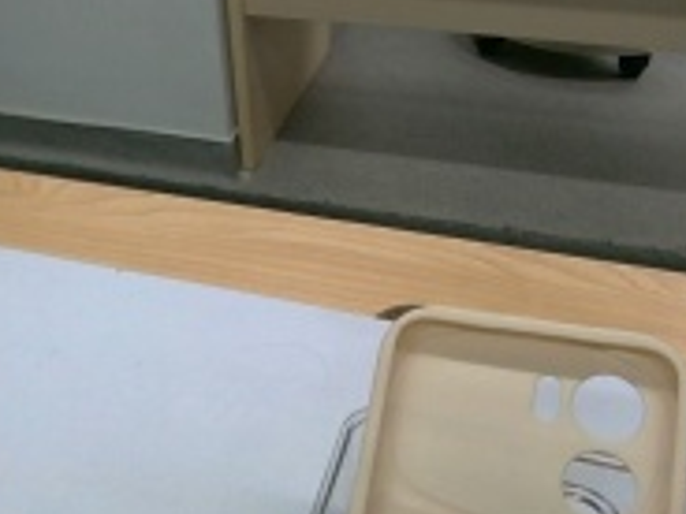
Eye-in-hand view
Prompt: Quick one: depth of the surface at (628, 188), in meters? Tell me briefly.
Response: The surface at (628, 188) sits 1.62 m from the camera.

Prompt: In terms of distance to the camera, which is greater: the surface at (546, 150) or the surface at (229, 57)? Use a full sentence.
Response: Given the surface at (546, 150) and the surface at (229, 57), the farther one from the lens is the surface at (546, 150).

Prompt: Give the depth of the surface at (624, 158) relative to the camera. Answer in meters. Use a full sentence.
Response: The surface at (624, 158) has a depth from the camera of 1.70 m.

Prompt: Identify whichever of the surface at (329, 188) and the surface at (598, 430) lies farther from the camera. Use a full sentence.
Response: Between the surface at (329, 188) and the surface at (598, 430), the object deeper in the scene is the surface at (329, 188).

Prompt: Give me the depth of the surface at (214, 143). Answer in meters. Use a full sentence.
Response: The image puts the surface at (214, 143) at a depth of 1.61 m.

